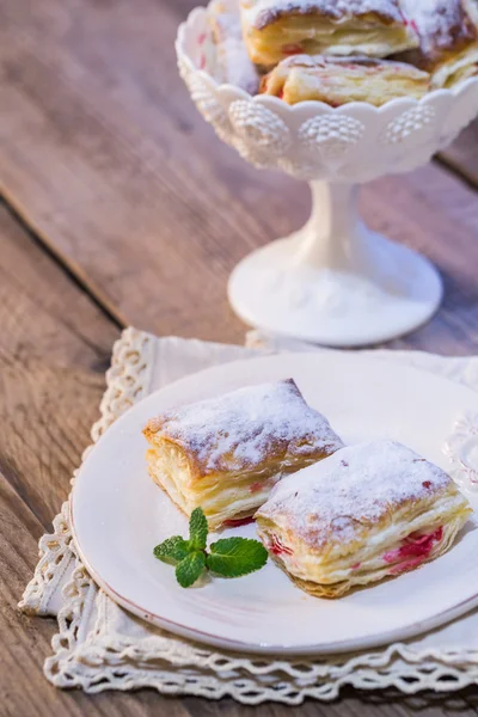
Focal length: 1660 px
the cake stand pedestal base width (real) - 0.118 metres.
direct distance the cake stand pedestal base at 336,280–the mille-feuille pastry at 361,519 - 0.267 metres.
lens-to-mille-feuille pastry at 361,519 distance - 0.689 metres.
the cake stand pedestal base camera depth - 0.932 metres.
